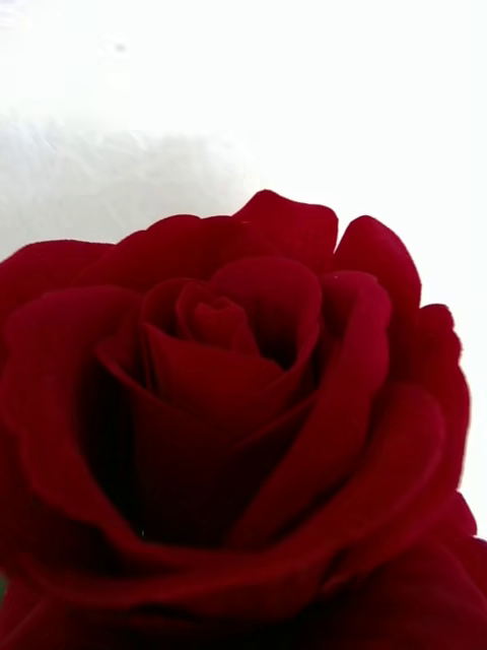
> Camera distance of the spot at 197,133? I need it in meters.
about 0.107 m
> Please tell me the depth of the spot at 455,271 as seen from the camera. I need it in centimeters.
about 13.7 cm
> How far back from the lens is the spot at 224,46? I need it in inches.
about 4.0 in
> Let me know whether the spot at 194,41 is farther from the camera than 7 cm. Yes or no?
yes
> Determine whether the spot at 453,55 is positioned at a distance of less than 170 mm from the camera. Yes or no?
yes
